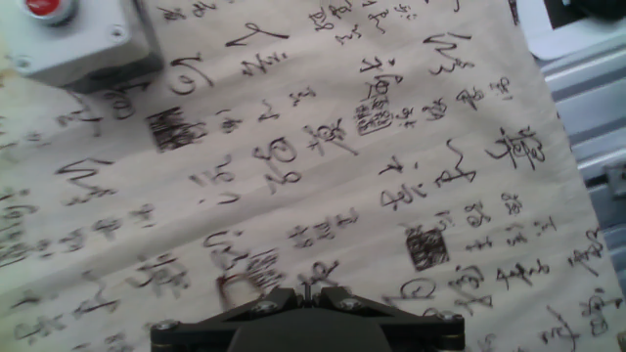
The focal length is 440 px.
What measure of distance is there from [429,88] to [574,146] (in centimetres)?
13.4

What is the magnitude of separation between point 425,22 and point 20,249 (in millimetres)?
367

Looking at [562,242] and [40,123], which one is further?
[562,242]

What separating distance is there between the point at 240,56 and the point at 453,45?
17.2cm

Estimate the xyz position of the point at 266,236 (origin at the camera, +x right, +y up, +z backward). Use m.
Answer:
(-0.040, -0.052, -0.356)

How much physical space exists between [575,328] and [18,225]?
0.459 meters

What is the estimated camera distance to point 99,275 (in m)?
0.349

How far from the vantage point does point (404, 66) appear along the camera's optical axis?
1.167 ft

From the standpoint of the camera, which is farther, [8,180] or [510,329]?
[510,329]

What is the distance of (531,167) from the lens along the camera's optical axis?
0.366 meters

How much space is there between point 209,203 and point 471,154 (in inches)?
8.54

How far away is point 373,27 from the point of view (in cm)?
35.5

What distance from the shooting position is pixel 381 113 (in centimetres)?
36.1

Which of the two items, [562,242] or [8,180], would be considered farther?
[562,242]

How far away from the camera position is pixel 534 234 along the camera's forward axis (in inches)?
14.49

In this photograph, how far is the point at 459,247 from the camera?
0.365m

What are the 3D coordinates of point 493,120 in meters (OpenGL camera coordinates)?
(0.145, 0.042, -0.362)

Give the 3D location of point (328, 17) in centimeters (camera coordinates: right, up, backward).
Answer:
(1.0, 12.4, -35.4)

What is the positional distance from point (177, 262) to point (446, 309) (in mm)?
222

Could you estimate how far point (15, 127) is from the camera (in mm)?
343

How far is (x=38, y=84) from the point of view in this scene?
1.127 feet
